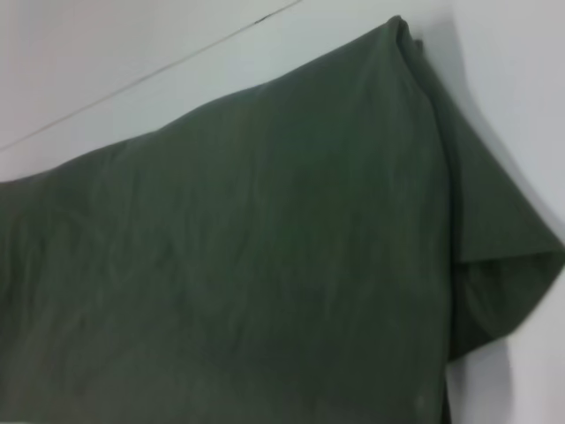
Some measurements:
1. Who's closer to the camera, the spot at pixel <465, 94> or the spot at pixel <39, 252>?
spot at pixel <465, 94>
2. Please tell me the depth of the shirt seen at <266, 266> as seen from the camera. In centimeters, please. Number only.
33.2
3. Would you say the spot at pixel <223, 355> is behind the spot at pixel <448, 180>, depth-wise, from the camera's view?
Yes
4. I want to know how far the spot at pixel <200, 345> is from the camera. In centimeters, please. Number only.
33.9
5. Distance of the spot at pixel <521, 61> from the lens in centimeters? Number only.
28.0
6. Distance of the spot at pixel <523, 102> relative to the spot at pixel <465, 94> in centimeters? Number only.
3.2
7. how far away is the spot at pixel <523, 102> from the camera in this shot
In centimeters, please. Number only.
27.3
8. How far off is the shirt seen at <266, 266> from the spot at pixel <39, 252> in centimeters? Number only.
27.1
